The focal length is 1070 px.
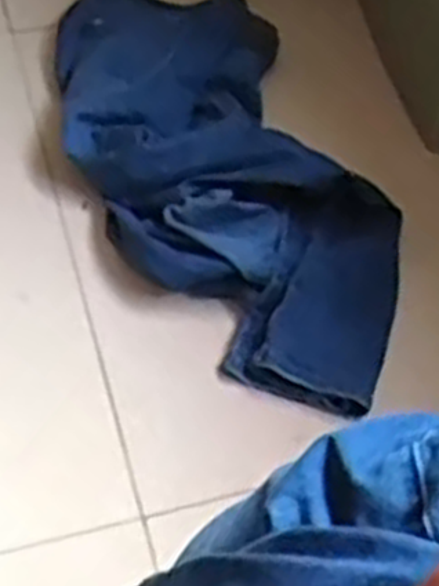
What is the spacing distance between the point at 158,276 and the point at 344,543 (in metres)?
0.817

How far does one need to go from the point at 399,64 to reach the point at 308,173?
0.324 metres

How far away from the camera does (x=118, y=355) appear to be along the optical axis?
47.76 inches

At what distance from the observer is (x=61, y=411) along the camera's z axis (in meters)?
1.182

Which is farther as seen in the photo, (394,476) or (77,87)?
(77,87)

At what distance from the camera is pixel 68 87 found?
1.500 meters

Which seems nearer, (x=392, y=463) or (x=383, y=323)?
(x=392, y=463)

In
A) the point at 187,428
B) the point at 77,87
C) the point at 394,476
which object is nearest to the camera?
the point at 394,476

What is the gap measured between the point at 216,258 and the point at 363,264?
0.631ft

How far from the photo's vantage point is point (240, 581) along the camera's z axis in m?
0.428

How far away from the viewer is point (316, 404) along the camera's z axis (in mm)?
1183

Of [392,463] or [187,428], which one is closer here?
[392,463]

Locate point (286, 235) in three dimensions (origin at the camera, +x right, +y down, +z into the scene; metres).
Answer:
(0.079, -0.069, 1.259)

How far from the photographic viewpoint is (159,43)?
1466mm

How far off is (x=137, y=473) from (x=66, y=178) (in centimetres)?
44.8

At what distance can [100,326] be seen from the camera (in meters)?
1.239

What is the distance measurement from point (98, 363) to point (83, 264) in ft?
0.495

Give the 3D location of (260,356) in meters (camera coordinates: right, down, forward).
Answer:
(0.045, 0.068, 1.185)

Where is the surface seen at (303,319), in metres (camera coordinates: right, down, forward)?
(0.093, 0.028, 1.204)

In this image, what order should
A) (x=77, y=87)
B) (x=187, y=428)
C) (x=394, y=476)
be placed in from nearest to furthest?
(x=394, y=476), (x=187, y=428), (x=77, y=87)

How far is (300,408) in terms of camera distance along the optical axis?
118.1 centimetres

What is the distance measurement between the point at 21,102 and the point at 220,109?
0.295m

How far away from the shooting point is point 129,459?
1.138 meters
